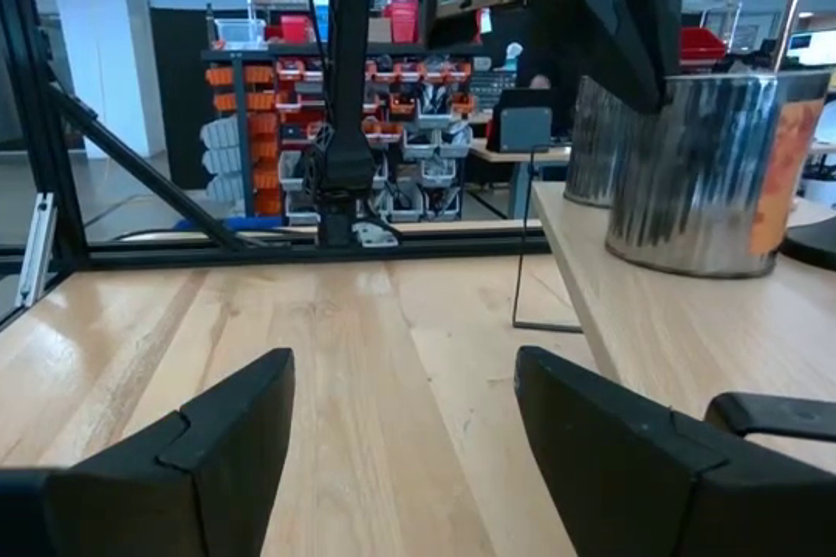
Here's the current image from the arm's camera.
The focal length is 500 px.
What 3D move, in the hand's own frame, puts the fingertips on the grey metal cup near column 702, row 203?
The move is 144 mm right, 10 mm up and 123 mm forward.

